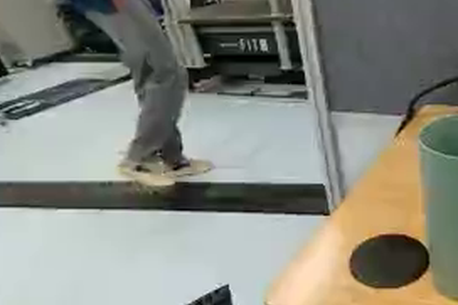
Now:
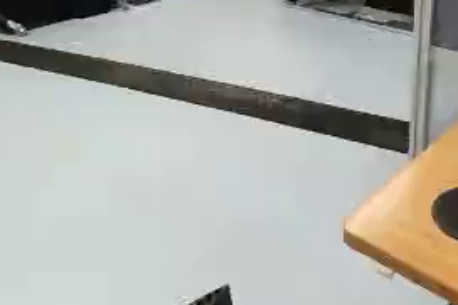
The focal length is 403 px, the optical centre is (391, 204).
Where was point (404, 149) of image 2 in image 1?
[325, 210]
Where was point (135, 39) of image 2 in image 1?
[20, 154]
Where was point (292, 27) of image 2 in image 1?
[193, 115]
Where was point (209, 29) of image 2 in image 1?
[103, 130]
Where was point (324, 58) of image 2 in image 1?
[231, 138]
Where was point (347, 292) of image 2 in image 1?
out of view
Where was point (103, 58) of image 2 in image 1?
out of view
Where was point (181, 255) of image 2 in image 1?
out of view
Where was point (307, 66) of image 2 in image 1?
[215, 149]
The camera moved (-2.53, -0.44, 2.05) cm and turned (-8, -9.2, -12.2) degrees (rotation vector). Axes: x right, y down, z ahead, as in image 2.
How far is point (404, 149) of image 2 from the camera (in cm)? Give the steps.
In image 1: (325, 210)
Lens distortion: small
Without the rotation = (325, 210) rotated by (8, 9.2, 12.2) degrees = (396, 147)
Parallax in x = 396 - 404 = -8 px, too small to triangulate
Depth by eye ~ 173.8 cm
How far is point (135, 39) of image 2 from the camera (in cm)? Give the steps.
In image 1: (20, 154)
Lens distortion: small
Without the rotation = (20, 154) rotated by (8, 9.2, 12.2) degrees = (136, 40)
Parallax in x = 136 - 135 = 1 px, too small to triangulate
Depth by eye ~ 278.0 cm
